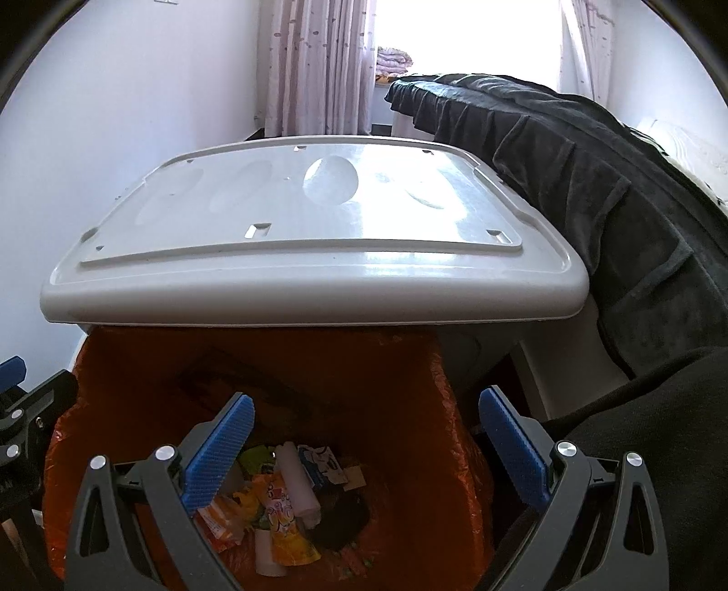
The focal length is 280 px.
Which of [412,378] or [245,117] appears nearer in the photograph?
[412,378]

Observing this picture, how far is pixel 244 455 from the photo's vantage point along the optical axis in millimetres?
362

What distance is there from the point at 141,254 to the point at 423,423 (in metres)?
0.289

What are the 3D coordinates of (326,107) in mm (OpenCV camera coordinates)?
(-295, -1469, 1550)

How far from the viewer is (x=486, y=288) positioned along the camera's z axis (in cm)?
18.3

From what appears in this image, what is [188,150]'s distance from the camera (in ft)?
2.648

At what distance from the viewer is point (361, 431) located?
1.055 ft

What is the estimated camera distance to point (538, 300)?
0.187 metres

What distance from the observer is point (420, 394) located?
21.0 cm

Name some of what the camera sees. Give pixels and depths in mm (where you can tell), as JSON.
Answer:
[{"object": "dark blanket", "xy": [614, 181]}, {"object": "orange trash bag", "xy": [409, 409], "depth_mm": 227}]

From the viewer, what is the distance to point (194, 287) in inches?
6.40

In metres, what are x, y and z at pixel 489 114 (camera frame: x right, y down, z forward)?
(0.227, -0.378, 0.387)

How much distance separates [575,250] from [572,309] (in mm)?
111

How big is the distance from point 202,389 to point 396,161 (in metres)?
0.403

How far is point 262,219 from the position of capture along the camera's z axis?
235 mm

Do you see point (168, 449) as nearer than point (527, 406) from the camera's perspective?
Yes

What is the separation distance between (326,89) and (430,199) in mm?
1868

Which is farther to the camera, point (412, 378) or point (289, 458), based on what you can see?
point (289, 458)
